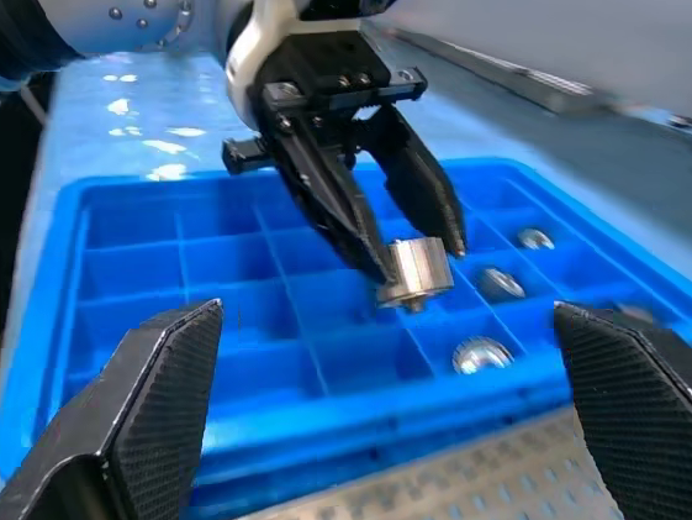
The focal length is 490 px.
[request] How far away from the viewer does pixel (576, 393) sit? (Unit: cm) A rough figure will do.
[reply] Roughly 10 cm.
[request] How far away from the viewer does pixel (296, 187) sit? (Unit: cm) A rough figure will do.
[reply] Roughly 18 cm.
[request] How far away from the viewer does pixel (538, 234) sit? (Unit: cm) A rough figure will do.
[reply] Roughly 34 cm.
[request] How far away from the viewer does pixel (638, 481) sit? (Unit: cm) A rough figure will do.
[reply] Roughly 8 cm.
[request] How far away from the viewer does pixel (539, 103) sit? (Unit: cm) A rough figure will do.
[reply] Roughly 79 cm.
[request] How far away from the viewer does pixel (514, 451) sit? (Unit: cm) A rough figure will do.
[reply] Roughly 22 cm.
